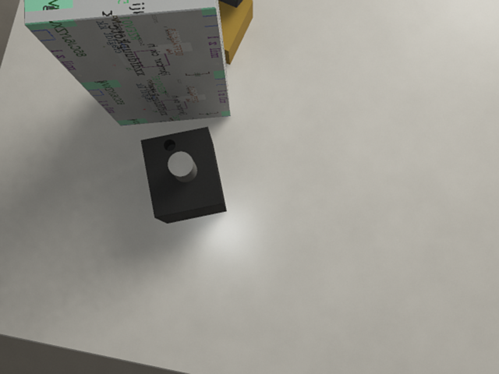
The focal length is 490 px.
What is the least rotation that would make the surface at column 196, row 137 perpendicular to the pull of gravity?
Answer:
0 deg
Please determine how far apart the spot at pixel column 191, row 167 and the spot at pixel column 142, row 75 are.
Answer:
0.094 m
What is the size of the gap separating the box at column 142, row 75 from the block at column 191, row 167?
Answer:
0.032 m
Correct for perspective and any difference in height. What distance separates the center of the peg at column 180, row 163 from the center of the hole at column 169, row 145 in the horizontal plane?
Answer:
0.031 m
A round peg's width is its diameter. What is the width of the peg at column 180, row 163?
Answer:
0.024 m
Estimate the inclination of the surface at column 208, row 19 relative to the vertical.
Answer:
0 deg
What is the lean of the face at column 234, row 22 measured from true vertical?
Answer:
90 deg
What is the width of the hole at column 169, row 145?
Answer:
0.012 m
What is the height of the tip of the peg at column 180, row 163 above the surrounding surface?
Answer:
0.035 m
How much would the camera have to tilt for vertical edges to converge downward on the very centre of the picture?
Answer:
9 deg
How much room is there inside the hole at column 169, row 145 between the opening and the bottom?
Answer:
0.022 m
